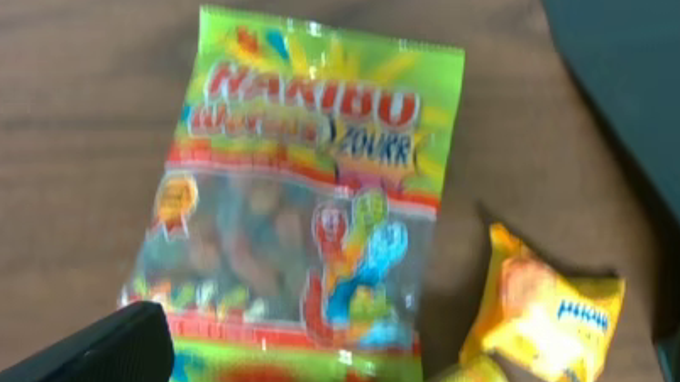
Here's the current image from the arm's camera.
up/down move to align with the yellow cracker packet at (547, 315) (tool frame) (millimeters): down by 96
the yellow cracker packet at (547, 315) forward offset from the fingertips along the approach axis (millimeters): 105
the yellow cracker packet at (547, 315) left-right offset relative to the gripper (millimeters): right by 55
